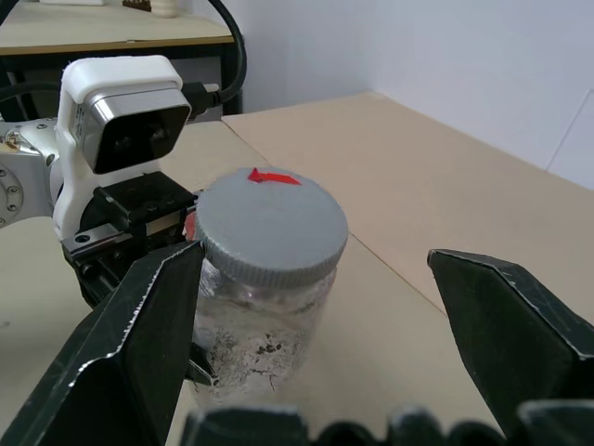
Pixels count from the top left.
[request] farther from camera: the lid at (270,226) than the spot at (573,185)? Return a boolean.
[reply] False
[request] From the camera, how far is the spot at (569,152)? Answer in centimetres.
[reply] 55.3 centimetres
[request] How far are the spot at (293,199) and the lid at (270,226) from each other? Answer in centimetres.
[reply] 1.7 centimetres
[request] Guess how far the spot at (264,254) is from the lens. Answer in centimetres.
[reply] 10.1 centimetres
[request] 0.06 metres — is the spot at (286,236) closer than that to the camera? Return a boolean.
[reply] False
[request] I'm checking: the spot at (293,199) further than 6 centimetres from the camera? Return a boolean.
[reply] True
